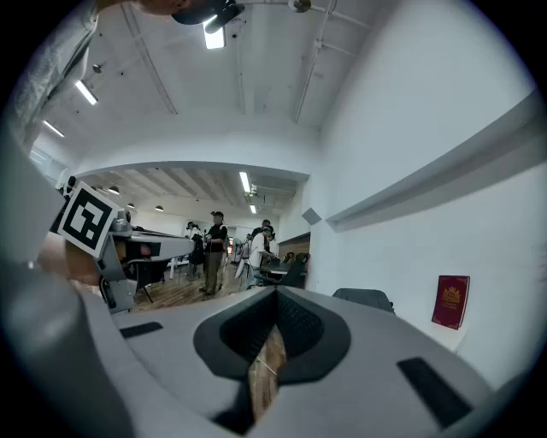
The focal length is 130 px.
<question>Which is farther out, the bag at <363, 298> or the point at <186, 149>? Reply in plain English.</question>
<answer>In this photo, of the bag at <363, 298> and the point at <186, 149>, the more distant one is the point at <186, 149>.</answer>
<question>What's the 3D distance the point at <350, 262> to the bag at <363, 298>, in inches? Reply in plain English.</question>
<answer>As the crow flies, the point at <350, 262> to the bag at <363, 298> is 24.1 in.</answer>
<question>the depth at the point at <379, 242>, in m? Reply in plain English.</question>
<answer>From the lens, the point at <379, 242> is about 0.833 m away.</answer>
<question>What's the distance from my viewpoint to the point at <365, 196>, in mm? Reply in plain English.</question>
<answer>In camera coordinates, the point at <365, 196> has a depth of 863 mm.</answer>
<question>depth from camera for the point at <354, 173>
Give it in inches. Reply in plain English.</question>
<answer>Measured from the camera, the point at <354, 173> is 40.1 in away.</answer>
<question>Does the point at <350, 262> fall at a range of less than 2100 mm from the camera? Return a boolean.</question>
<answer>True</answer>
